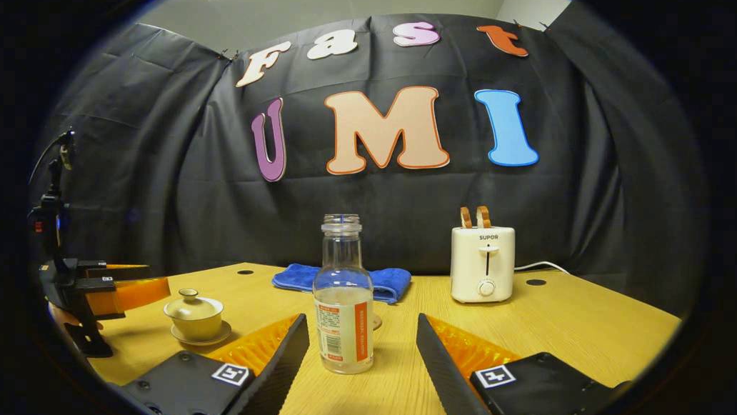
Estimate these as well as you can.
depth from camera for the teacup seen at <195, 313>
0.194 m.
depth from camera for the white toaster seen at <482, 263>
0.362 m.
depth from camera for the point at <246, 138>
0.827 m.
